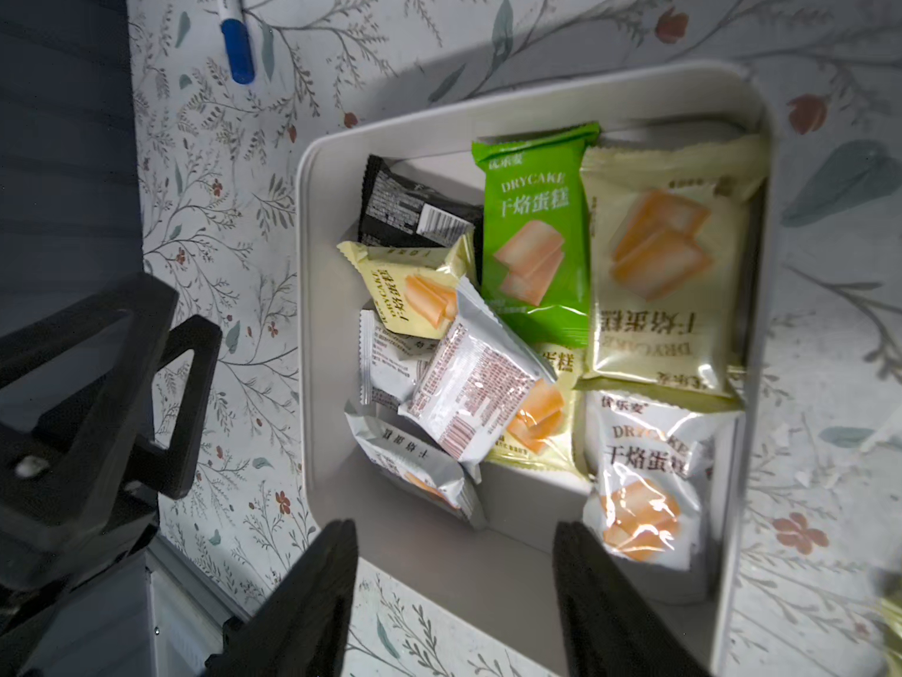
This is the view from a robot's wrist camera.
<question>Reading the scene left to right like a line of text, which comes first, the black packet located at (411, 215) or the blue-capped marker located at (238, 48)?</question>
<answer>the blue-capped marker</answer>
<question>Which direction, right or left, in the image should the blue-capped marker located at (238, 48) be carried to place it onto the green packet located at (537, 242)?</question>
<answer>right</answer>
